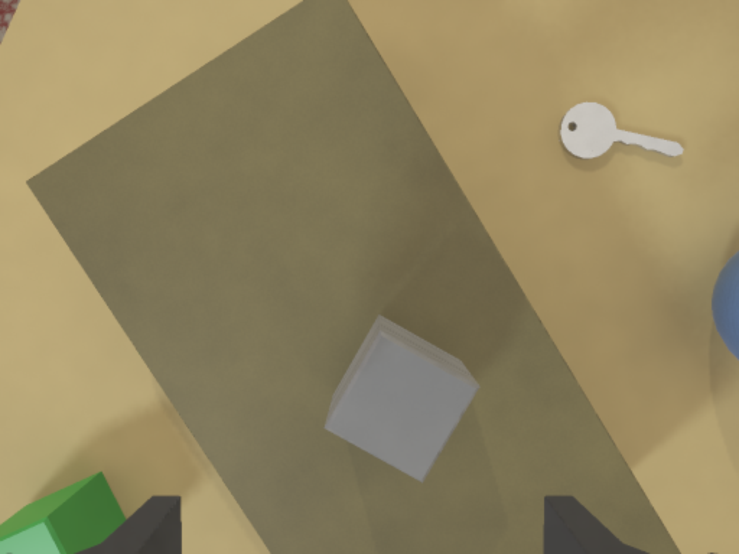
Input: Kindly provide the distance between the cube at x=64, y=520 and point x=627, y=124. Answer in cm. Roughly is fine.
Output: The distance is about 29 cm.
Input: For this photo, is the box at x=290, y=280 or the cube at x=64, y=520 closer to the camera?
Output: The box is the nearer one.
Input: In this image, is the key at x=604, y=133 over 14 cm away from the camera? Return a boolean.
Output: True
